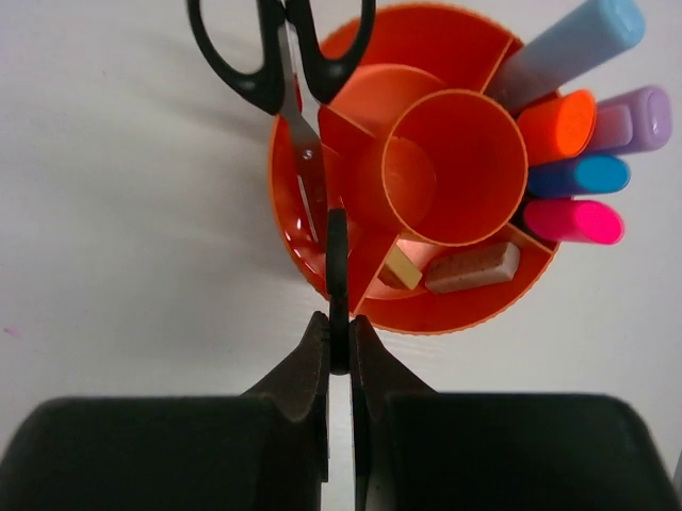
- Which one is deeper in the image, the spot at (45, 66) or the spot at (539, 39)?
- The spot at (45, 66) is farther.
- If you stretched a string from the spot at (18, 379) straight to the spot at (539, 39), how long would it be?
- About 33.3 cm apart.
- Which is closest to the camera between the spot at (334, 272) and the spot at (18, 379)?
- The closer one is the spot at (334, 272).
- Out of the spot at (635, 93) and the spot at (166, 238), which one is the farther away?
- The spot at (166, 238) is farther.
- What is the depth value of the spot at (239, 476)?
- 3.1 cm from the camera.
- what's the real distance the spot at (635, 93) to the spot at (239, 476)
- Looks like 18.1 cm.
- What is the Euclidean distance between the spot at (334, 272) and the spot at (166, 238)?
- About 17.4 cm, straight-line.
